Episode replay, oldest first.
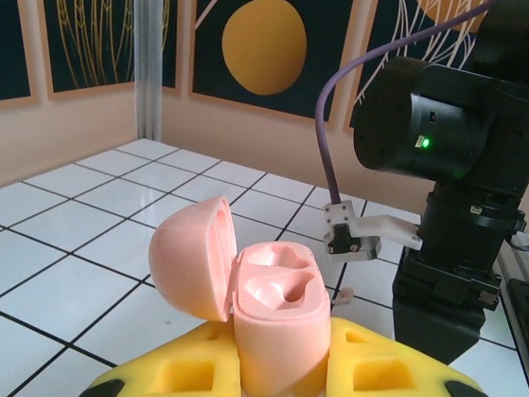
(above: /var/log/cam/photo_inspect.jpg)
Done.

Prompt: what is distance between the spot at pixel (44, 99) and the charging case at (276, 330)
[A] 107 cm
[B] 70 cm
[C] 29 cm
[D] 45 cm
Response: [B] 70 cm

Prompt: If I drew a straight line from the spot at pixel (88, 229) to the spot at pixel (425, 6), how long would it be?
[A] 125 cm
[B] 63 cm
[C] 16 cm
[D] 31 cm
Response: [B] 63 cm

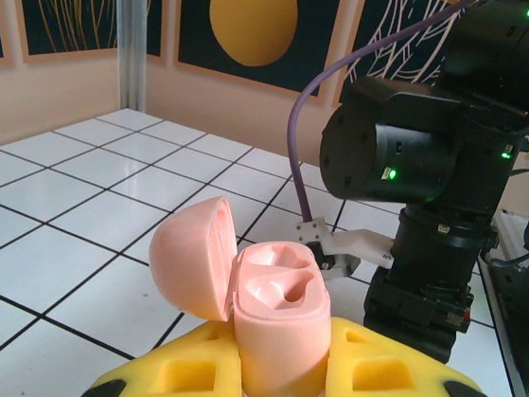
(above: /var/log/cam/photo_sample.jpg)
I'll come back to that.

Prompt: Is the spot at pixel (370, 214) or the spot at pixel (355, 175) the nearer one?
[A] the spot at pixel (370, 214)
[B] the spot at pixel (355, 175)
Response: [B] the spot at pixel (355, 175)

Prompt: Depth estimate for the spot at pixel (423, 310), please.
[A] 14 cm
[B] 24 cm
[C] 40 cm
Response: [B] 24 cm

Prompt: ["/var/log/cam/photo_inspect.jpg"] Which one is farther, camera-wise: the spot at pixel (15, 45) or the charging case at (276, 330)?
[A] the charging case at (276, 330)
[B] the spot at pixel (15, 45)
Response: [B] the spot at pixel (15, 45)

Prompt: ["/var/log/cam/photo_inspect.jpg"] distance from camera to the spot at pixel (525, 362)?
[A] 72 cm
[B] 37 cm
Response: [B] 37 cm

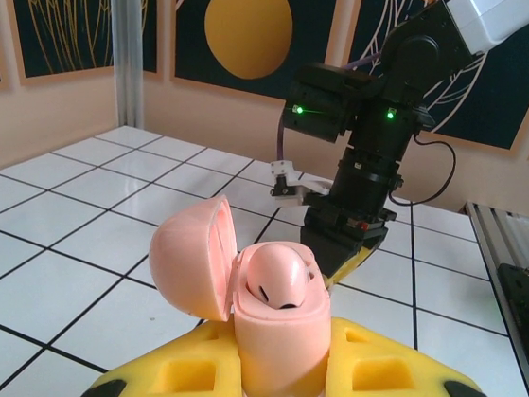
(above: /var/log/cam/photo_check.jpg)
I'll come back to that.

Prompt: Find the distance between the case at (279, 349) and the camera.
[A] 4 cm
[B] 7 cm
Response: [B] 7 cm

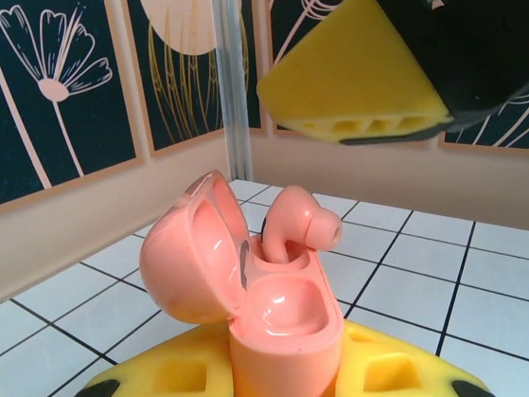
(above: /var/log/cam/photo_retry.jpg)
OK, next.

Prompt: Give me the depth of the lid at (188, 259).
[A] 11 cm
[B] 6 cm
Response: [B] 6 cm

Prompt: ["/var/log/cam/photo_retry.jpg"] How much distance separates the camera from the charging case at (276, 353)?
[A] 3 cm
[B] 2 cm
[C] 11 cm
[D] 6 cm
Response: [D] 6 cm

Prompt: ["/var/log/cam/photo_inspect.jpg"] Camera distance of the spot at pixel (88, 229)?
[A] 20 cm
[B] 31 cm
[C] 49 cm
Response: [C] 49 cm

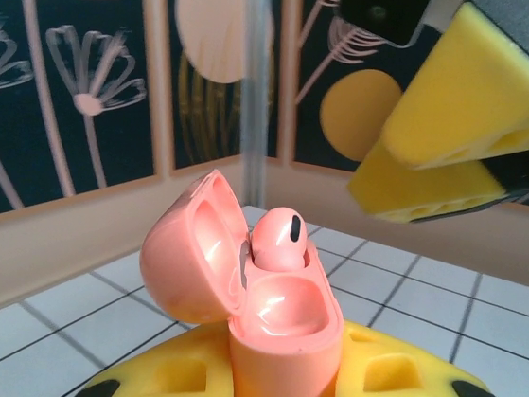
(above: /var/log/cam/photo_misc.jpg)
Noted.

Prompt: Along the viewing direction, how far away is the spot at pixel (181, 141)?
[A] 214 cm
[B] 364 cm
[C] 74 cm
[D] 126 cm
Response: [C] 74 cm

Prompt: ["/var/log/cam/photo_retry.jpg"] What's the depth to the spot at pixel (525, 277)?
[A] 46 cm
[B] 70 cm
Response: [A] 46 cm

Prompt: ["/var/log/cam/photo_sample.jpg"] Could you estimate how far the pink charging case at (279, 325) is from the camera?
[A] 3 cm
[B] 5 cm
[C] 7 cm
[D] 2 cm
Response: [C] 7 cm

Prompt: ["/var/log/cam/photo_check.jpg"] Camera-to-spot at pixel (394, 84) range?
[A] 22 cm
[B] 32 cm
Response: [B] 32 cm

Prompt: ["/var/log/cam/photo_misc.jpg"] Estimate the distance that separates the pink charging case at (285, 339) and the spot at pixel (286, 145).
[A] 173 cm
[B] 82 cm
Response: [B] 82 cm

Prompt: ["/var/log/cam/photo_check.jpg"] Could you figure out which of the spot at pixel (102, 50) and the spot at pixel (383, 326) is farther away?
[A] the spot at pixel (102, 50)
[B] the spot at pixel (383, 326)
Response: [A] the spot at pixel (102, 50)

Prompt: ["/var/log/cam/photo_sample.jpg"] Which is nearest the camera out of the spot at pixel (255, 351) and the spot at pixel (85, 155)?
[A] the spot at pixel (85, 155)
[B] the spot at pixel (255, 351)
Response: [B] the spot at pixel (255, 351)

